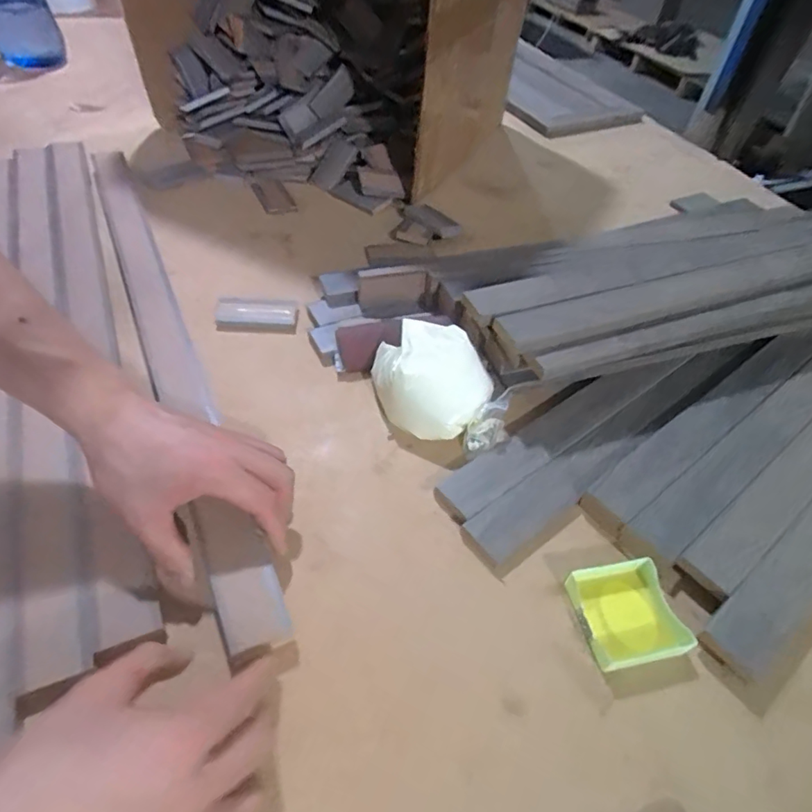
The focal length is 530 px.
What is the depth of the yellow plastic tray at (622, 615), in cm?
37.3
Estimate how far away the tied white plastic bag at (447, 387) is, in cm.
47.4
